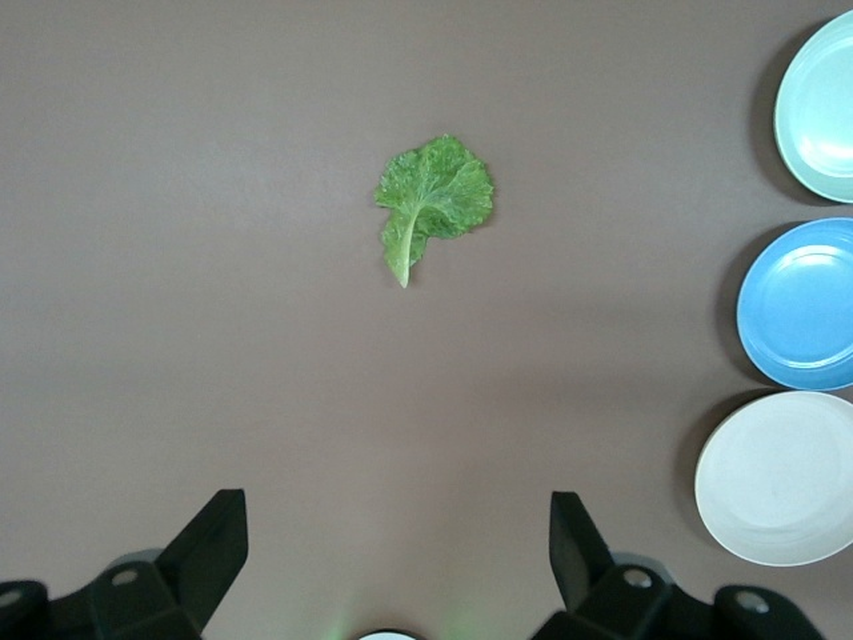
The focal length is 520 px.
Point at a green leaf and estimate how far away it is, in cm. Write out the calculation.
Position in the image: (436, 190)
Edges: (381, 237), (476, 158)
Apparent size = √((476 − 381)² + (237 − 158)²) = 124 px
Actual size ≈ 14.0 cm
Distance from the camera = focal length × actual size / apparent size = 520 × 14.0 / 124 = 58.7 cm
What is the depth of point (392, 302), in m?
0.619
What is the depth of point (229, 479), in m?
0.665
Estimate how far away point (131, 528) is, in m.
0.683
